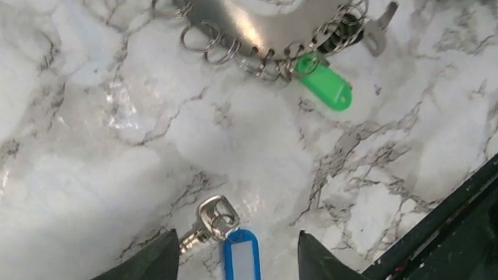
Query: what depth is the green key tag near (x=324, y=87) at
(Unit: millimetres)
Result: About 261 millimetres from the camera.
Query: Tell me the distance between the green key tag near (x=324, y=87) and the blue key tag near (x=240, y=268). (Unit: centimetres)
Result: 13.1 centimetres
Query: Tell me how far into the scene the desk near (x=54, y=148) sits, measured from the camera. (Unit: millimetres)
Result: Maybe 188 millimetres.
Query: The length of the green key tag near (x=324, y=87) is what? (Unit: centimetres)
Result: I'd say 4.9 centimetres.
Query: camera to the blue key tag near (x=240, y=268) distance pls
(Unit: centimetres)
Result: It's roughly 23.1 centimetres from the lens.
